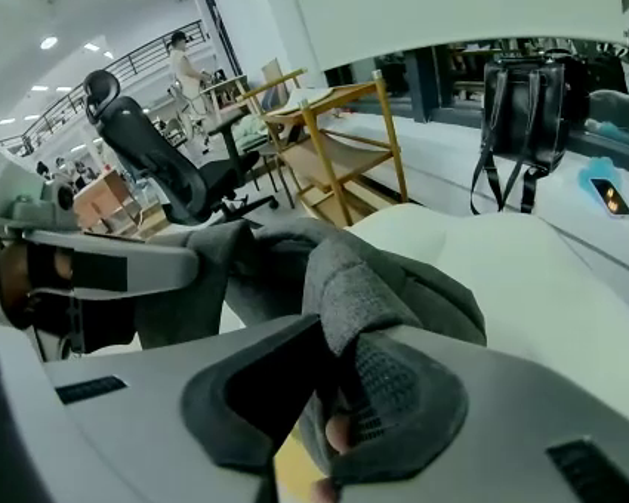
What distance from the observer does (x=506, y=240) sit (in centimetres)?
28.8

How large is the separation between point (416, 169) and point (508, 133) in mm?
395

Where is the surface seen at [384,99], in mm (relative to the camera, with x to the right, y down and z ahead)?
(185, -401, 492)

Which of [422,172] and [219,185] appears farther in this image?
[219,185]

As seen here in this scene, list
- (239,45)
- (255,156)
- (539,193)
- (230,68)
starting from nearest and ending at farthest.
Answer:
(539,193)
(255,156)
(239,45)
(230,68)

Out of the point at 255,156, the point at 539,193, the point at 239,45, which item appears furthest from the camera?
the point at 239,45

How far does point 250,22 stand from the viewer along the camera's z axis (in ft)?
4.403

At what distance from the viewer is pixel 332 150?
876 millimetres

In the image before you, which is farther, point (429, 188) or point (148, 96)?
point (148, 96)

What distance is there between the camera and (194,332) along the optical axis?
0.146 m

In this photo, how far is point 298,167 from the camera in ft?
2.662

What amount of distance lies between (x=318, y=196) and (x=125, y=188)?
2.332 m

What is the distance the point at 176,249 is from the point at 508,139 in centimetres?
77.9

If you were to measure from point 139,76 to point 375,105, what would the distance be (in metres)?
7.455

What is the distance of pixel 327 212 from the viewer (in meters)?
1.159

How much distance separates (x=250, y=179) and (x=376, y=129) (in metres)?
1.310

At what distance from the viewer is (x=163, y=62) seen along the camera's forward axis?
434.5 centimetres

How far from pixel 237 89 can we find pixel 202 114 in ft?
1.819

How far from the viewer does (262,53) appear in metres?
1.560

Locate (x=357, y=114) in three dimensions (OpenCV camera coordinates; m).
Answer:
(0.286, -0.921, 1.314)

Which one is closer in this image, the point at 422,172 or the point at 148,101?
the point at 422,172

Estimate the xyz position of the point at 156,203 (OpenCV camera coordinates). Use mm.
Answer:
(-1703, -444, 2121)

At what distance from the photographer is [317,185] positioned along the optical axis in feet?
2.189
